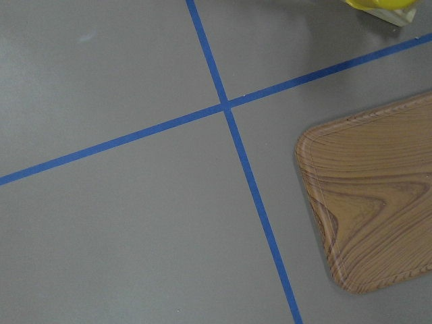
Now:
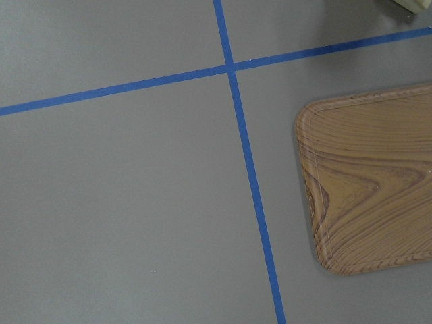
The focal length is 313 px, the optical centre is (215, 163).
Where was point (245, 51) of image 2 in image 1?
[237, 88]
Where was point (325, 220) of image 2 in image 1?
[336, 242]
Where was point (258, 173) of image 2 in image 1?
[265, 204]
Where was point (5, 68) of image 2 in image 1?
[12, 135]
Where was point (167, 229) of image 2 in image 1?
[184, 269]
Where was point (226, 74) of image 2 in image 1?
[222, 112]
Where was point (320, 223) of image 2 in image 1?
[331, 246]
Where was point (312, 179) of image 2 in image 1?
[319, 204]
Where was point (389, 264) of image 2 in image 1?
[405, 278]
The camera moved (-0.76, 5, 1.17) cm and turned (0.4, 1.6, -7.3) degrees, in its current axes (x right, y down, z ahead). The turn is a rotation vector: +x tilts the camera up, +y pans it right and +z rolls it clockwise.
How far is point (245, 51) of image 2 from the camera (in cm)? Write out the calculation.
Match in image 1: (237, 88)
Lens distortion: small
Without the rotation = (237, 88) rotated by (-0.4, -1.6, 7.3) degrees = (237, 93)
Shift in y = 93 - 51 = 42 px
Pixels from centre = 93 - 163 = -70 px
Depth = (focal length · move down - pixels from centre · move ahead) / shift = (313 · 5 - (-70) · 1.17) / 42 = (1565 - (-81.9)) / 42 = 1646.9 / 42 = 39.2 cm
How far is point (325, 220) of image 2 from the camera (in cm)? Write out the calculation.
Match in image 1: (336, 242)
Lens distortion: small
Without the rotation = (336, 242) rotated by (-0.4, -1.6, 7.3) degrees = (315, 258)
Shift in y = 258 - 220 = 38 px
Pixels from centre = 258 - 163 = 95 px
Depth = (focal length · move down - pixels from centre · move ahead) / shift = (313 · 5 - 95 · 1.17) / 38 = (1565 - 111.15) / 38 = 1453.85 / 38 = 38.3 cm
